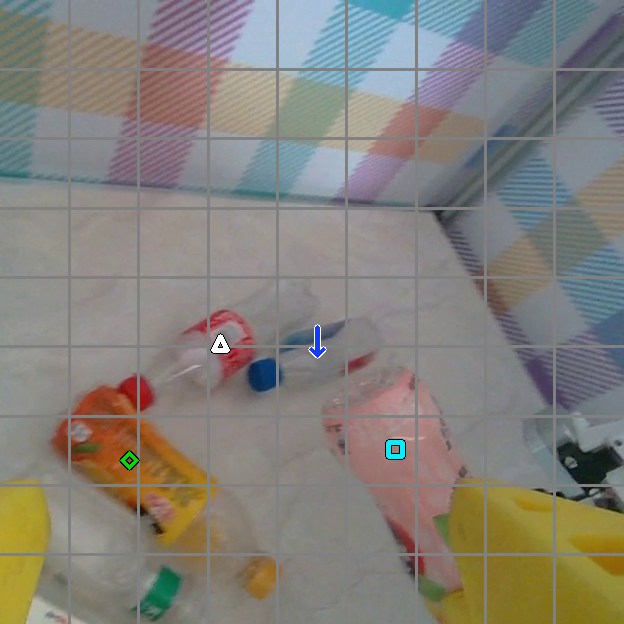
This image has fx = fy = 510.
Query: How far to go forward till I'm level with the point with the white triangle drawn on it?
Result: About 32.9 centimeters.
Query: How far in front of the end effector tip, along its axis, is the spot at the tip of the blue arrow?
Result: About 38.3 centimeters.
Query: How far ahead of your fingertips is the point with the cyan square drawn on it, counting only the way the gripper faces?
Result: About 15.5 centimeters.
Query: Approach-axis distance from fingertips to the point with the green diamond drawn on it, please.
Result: About 21.9 centimeters.
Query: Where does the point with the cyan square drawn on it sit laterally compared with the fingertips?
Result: Right: 8.4 centimeters.
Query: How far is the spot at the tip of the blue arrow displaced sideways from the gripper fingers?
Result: Right: 7.5 centimeters.
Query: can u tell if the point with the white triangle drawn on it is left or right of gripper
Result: Left.
